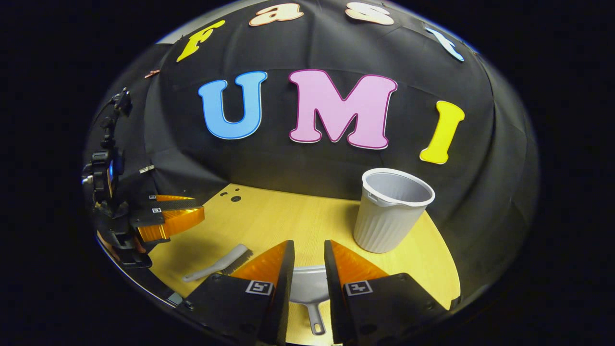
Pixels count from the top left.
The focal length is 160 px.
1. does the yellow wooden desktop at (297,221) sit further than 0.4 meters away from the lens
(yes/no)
yes
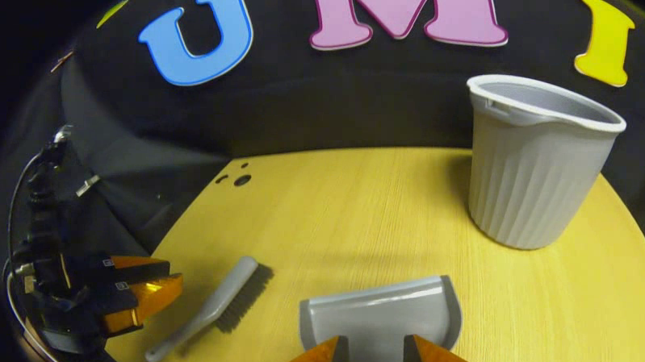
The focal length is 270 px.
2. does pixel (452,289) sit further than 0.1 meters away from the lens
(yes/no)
yes
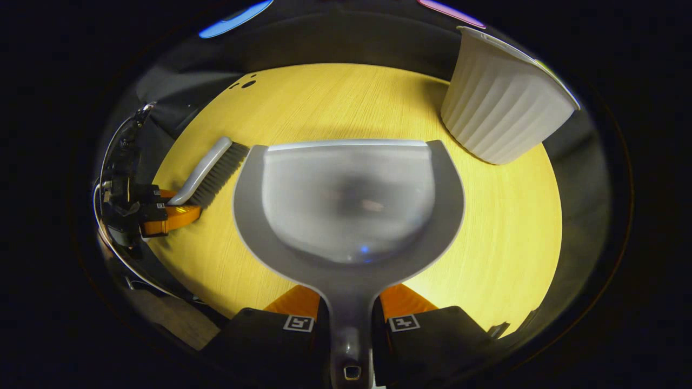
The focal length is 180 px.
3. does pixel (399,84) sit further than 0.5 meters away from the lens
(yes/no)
no
